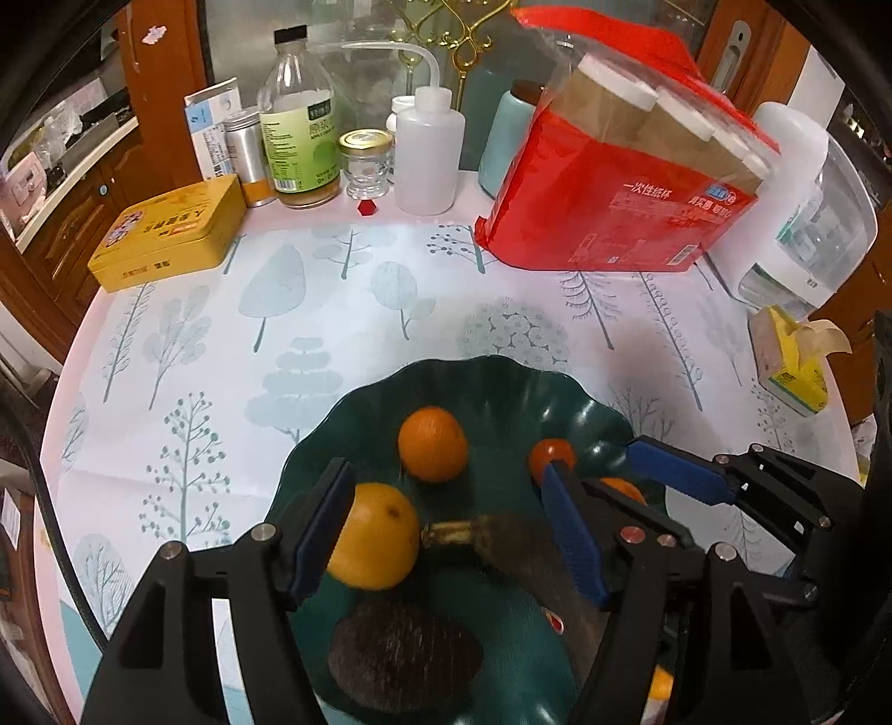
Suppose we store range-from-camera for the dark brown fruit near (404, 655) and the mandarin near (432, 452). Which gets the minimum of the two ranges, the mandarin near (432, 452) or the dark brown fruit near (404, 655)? the dark brown fruit
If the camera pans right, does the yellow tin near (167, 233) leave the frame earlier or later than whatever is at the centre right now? earlier
